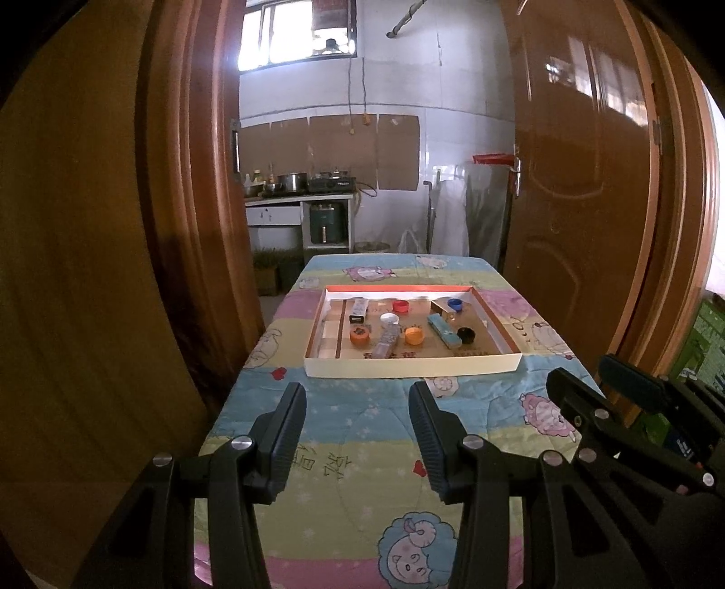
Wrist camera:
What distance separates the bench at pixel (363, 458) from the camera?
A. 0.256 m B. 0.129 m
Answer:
A
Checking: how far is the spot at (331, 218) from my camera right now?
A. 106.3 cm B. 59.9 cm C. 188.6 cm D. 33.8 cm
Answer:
C
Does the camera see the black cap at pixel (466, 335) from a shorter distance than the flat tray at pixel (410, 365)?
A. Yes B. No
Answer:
B
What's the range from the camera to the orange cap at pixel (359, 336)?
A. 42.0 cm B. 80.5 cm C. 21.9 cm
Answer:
A
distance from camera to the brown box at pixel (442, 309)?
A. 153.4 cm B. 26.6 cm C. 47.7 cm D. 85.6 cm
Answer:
C
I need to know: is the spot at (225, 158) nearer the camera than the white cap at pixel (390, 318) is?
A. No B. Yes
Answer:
B
